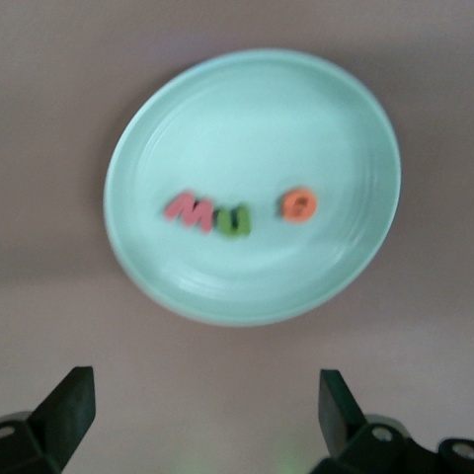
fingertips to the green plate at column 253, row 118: 16.1 centimeters
